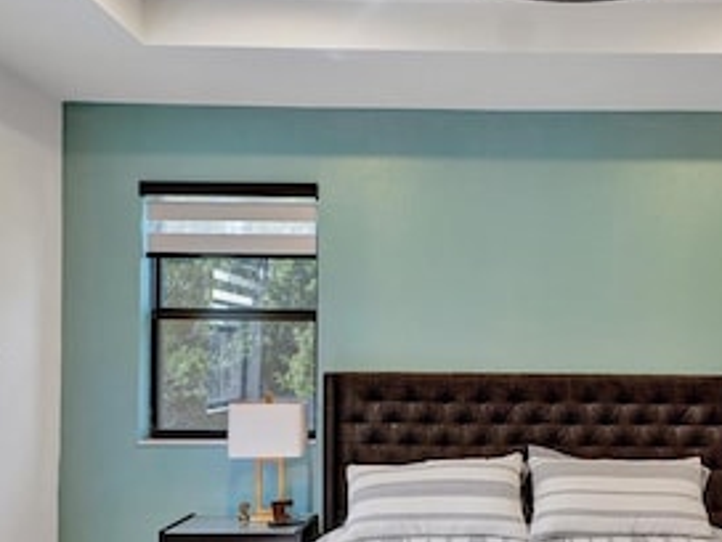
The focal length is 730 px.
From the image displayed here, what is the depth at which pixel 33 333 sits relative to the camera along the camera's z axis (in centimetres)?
390

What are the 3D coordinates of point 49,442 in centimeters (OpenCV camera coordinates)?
(-150, 88, 395)

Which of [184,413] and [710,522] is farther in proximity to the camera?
[184,413]

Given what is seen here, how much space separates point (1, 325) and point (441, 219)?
2.08m

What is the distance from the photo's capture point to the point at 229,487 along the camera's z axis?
3832 mm

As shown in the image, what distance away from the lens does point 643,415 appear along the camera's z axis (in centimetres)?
335

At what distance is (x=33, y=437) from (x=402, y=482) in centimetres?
187

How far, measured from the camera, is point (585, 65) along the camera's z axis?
122 inches

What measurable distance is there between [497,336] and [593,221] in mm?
759

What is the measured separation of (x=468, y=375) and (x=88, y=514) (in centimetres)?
206

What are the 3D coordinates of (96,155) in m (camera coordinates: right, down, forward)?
(-1.27, -0.55, 4.15)

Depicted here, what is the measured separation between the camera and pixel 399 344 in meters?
3.73

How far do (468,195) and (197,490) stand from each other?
2042 mm

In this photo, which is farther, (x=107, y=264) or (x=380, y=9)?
(x=107, y=264)

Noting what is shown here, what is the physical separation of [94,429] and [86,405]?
0.13 metres

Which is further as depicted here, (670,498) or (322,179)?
(322,179)

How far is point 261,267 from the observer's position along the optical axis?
4.03 metres

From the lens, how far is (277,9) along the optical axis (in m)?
3.32

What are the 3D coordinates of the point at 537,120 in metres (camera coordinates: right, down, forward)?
(0.92, -0.75, 3.72)

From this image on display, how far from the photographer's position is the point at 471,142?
377 centimetres

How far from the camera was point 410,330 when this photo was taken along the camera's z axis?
3722 millimetres
